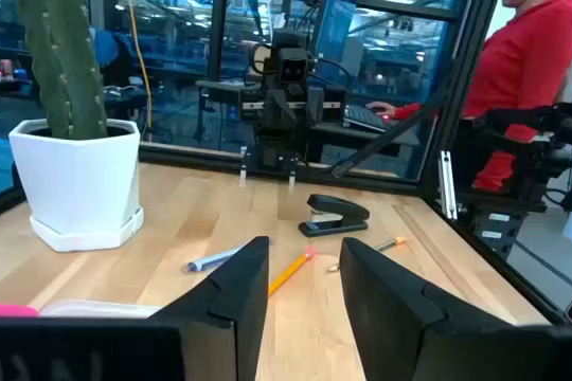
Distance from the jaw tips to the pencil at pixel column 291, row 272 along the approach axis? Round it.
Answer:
27cm
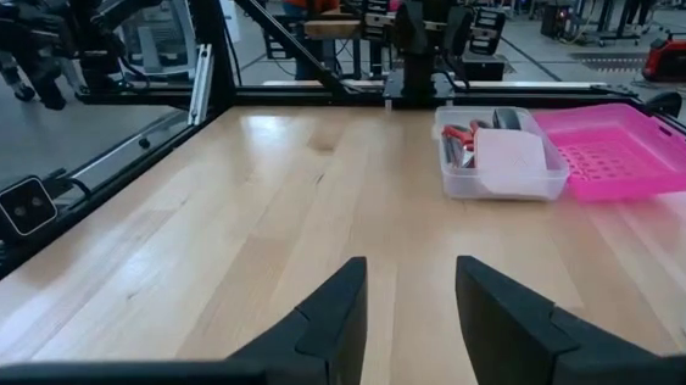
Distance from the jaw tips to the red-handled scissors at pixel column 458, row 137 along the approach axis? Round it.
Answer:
42cm
